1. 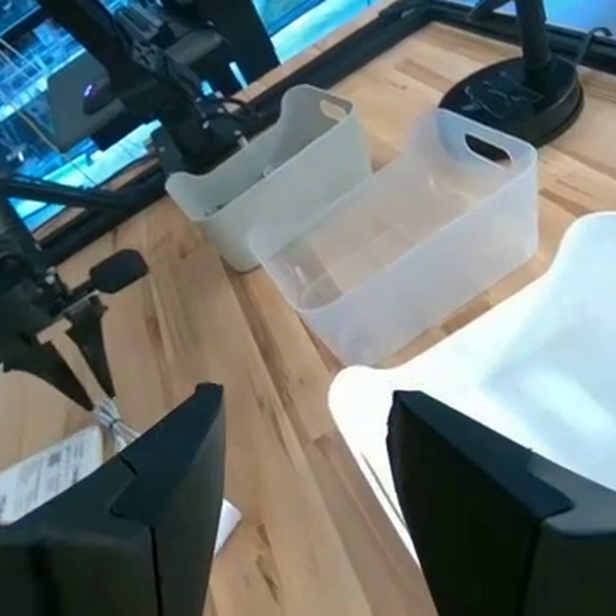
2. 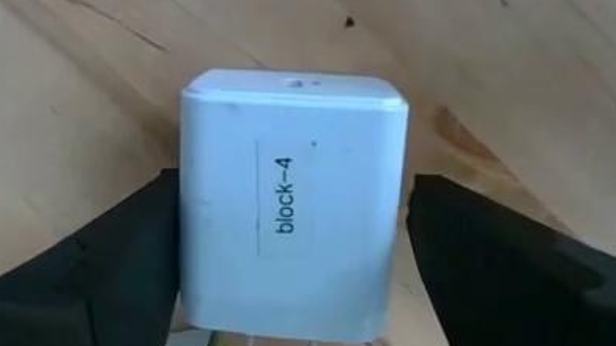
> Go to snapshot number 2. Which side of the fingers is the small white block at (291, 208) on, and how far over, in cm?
Left: 0.5 cm
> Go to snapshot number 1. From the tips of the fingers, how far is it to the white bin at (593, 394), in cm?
28.1 cm
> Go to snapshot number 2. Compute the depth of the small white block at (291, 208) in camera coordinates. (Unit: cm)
8.6 cm
